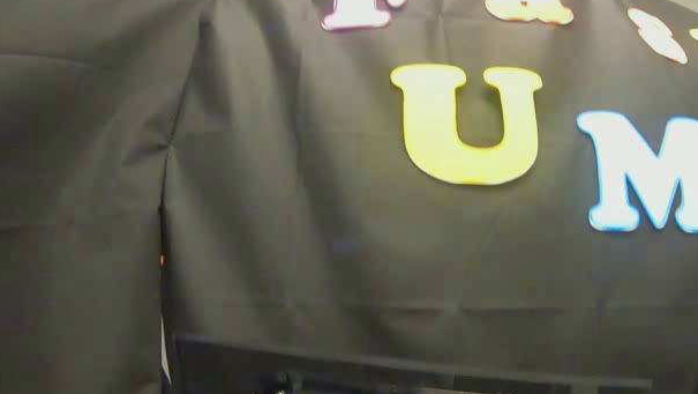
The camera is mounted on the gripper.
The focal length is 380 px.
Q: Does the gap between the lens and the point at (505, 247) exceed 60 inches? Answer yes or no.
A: No
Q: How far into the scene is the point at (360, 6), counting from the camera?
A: Around 33.9 inches
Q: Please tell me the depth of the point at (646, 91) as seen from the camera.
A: Around 25.8 inches
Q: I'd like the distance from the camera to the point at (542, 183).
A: Around 27.5 inches
